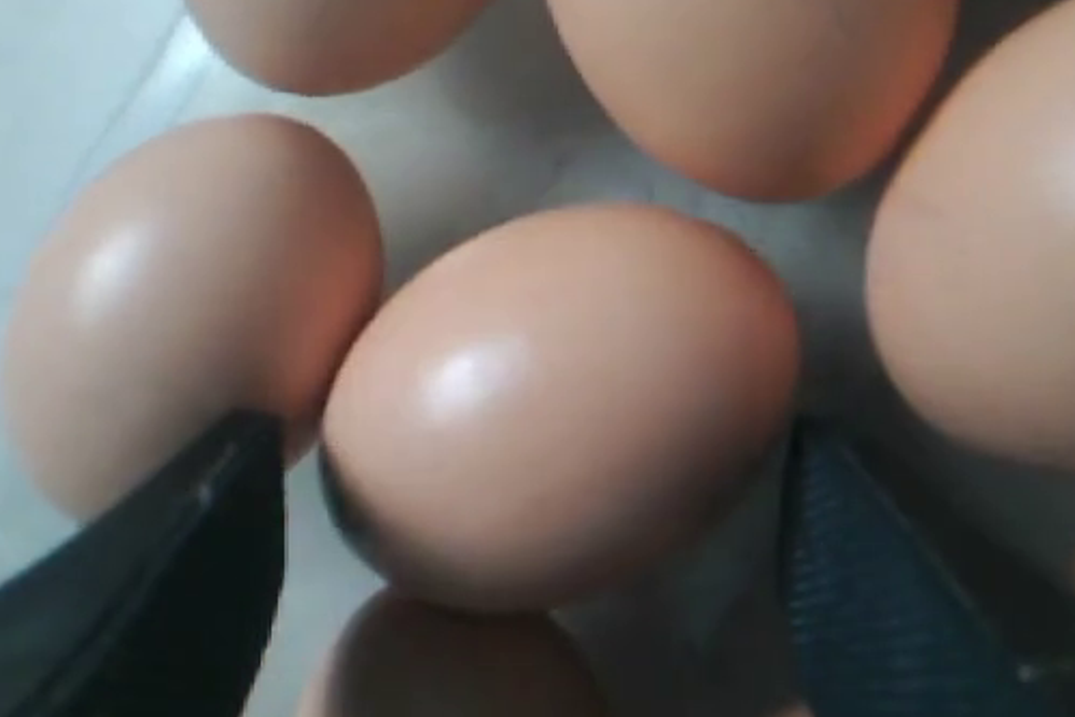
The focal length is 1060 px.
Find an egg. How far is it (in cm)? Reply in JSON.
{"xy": [205, 285], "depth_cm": 11.4}
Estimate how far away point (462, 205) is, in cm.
16.0
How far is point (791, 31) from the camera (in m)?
0.10
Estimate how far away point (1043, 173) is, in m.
0.09
